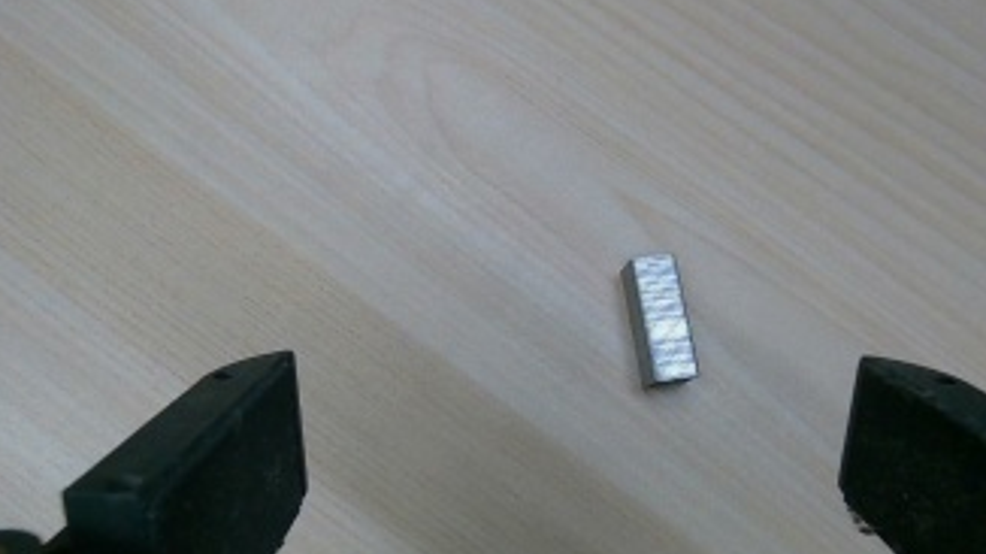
Query: Can u tell how long the small silver staple strip is
Use centimeters. A rough figure will do. Number only.
Result: 4
Query: The small silver staple strip — depth in centimeters? A rough figure will do. Number only.
Result: 17
